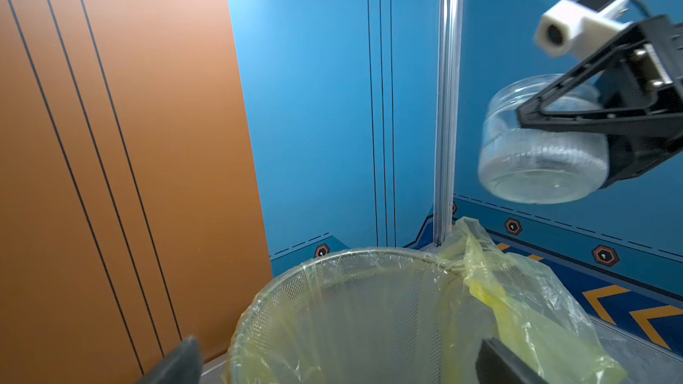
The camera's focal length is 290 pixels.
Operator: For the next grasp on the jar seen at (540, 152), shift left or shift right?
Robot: right
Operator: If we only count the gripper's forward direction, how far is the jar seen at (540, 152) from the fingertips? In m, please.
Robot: ~0.120 meters
